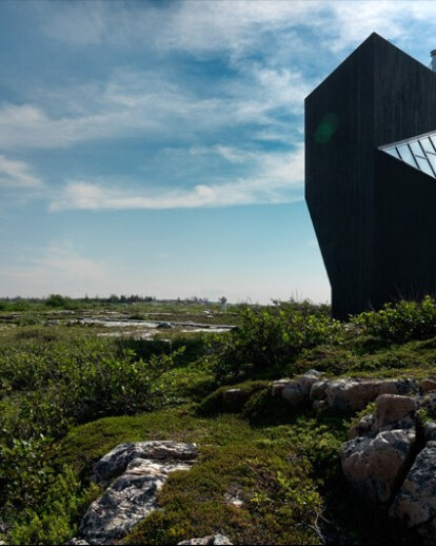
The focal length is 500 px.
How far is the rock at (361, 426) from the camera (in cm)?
481.6
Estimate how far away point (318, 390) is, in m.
6.28
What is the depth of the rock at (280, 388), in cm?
673.8
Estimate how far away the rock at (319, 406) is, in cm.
607.0
